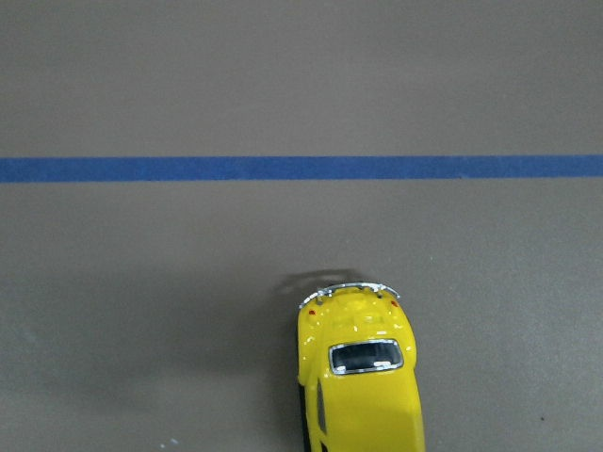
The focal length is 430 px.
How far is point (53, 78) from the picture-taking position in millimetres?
181

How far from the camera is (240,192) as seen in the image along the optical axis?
0.611ft

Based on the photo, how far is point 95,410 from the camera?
0.180 meters

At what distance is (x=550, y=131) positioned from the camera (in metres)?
0.199

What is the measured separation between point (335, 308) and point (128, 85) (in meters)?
0.127

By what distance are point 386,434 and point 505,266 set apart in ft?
0.315

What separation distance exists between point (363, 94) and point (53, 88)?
0.431 ft

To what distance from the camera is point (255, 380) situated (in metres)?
0.186

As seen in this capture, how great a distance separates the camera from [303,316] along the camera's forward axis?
17.1 centimetres

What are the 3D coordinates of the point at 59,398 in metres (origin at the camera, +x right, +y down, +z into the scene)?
(-0.100, 0.072, 0.179)

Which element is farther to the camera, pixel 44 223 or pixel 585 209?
pixel 585 209

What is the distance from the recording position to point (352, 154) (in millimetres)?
191

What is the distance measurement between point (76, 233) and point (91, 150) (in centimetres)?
3.5

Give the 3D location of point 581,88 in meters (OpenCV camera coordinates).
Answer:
(0.130, -0.063, 0.200)

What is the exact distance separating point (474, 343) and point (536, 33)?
145mm

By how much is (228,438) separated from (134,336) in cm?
5.9

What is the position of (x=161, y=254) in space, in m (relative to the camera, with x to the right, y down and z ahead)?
(-0.059, 0.013, 0.183)

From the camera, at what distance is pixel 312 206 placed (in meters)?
0.189

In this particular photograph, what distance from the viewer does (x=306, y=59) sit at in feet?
0.626
